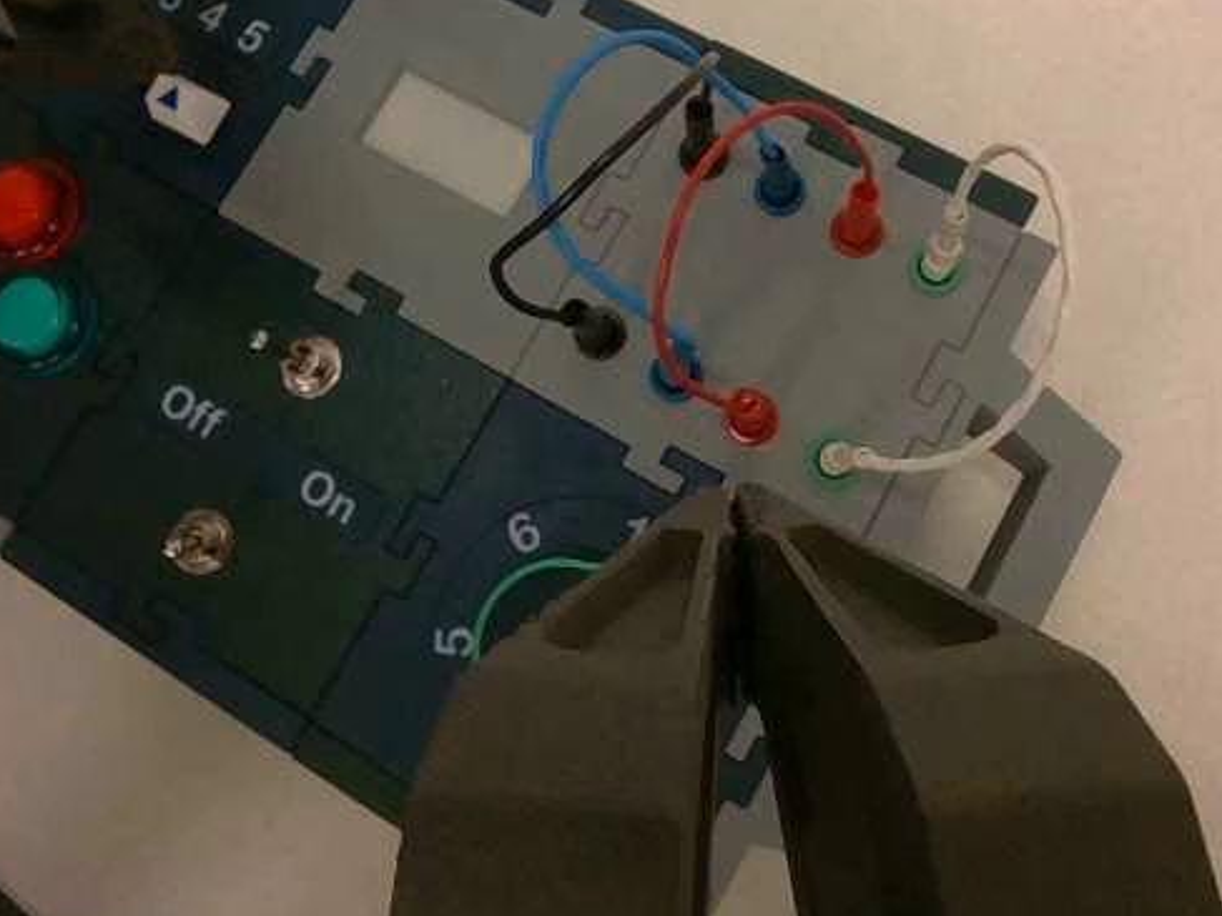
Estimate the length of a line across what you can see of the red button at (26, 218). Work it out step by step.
Real span: about 2.8 cm
Opposite edges: (26, 161), (26, 262)
Span in the image = 262 - 161 = 101 px
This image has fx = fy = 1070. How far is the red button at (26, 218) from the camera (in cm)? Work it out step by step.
Distance = focal length * real span / span in the image = 1070 * 2.8 / 101 = 29.7 cm
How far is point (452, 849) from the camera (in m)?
0.069
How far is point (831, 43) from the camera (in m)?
0.383
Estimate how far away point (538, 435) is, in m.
0.276
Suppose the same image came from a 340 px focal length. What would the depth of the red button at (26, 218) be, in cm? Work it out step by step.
Distance = focal length * real span / span in the image = 340 * 2.8 / 101 = 9.4 cm
